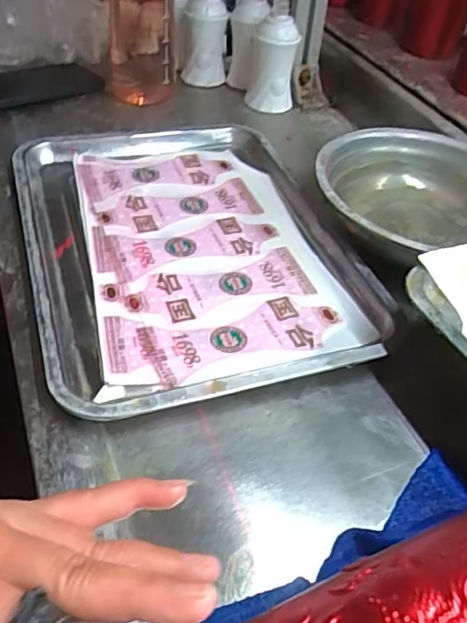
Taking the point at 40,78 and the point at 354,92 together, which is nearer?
the point at 40,78

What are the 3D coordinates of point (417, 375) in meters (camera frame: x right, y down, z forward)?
(0.131, 0.045, 0.401)

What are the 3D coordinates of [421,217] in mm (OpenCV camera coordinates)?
(181, -90, 541)

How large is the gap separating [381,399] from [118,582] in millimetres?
249

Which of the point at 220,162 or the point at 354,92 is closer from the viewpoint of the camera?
the point at 220,162

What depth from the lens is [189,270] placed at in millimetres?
462

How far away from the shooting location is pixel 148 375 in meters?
0.38

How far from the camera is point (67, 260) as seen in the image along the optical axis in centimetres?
46.1

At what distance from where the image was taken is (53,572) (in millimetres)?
190

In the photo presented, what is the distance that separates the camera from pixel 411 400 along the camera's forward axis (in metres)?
0.40

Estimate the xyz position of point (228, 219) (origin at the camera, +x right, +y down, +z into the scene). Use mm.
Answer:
(-5, -84, 519)

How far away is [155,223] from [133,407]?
21.3 cm

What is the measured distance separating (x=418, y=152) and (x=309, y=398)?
1.048 ft

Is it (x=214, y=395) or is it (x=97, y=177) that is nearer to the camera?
(x=214, y=395)

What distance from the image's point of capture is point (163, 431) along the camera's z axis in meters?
0.36

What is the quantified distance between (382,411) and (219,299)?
0.15 metres

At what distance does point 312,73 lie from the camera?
28.37 inches

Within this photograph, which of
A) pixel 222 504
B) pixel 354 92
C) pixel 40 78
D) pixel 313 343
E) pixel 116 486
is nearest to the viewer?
pixel 116 486

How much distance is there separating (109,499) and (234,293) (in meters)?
0.23

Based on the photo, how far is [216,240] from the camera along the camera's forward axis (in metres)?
0.49

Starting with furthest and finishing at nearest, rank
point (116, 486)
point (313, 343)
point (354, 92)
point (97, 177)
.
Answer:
point (354, 92)
point (97, 177)
point (313, 343)
point (116, 486)

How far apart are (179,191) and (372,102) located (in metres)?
0.34

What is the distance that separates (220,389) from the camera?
357mm
